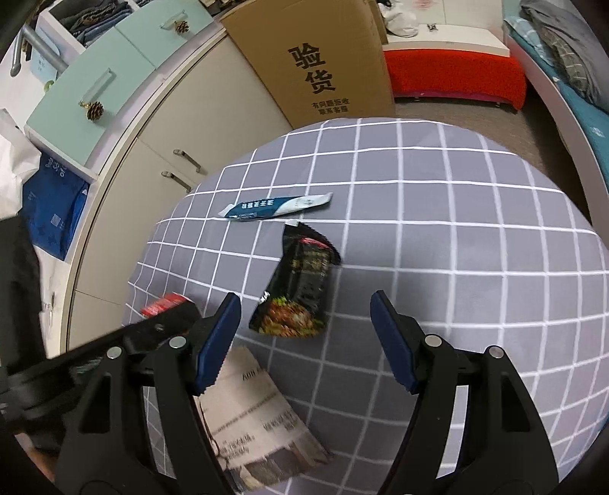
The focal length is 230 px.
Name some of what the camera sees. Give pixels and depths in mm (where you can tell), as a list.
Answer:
- red wrapper (163, 302)
- tall cardboard box (323, 65): 656 mm
- black snack packet (304, 274): 148 mm
- red bench (449, 76): 780 mm

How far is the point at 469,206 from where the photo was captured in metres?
0.135

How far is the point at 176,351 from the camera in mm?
66

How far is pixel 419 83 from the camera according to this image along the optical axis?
89.1cm

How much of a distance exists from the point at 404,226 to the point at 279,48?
788 mm

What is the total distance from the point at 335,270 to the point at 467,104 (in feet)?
4.499

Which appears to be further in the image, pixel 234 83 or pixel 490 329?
pixel 234 83

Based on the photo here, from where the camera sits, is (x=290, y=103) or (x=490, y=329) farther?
(x=290, y=103)

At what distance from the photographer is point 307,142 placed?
0.718 feet

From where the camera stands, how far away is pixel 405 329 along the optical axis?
0.082 m

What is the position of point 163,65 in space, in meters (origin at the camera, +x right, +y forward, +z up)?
(-0.455, 0.497, 0.540)

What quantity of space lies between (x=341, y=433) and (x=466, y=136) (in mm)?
245

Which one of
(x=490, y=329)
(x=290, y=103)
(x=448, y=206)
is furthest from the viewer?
(x=290, y=103)

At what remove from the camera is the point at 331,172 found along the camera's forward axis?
0.634ft

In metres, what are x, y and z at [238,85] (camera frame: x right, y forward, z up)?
(-0.239, 0.690, 0.530)

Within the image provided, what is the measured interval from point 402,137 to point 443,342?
6.58 inches

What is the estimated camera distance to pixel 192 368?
2.50 inches

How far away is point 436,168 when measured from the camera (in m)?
0.156
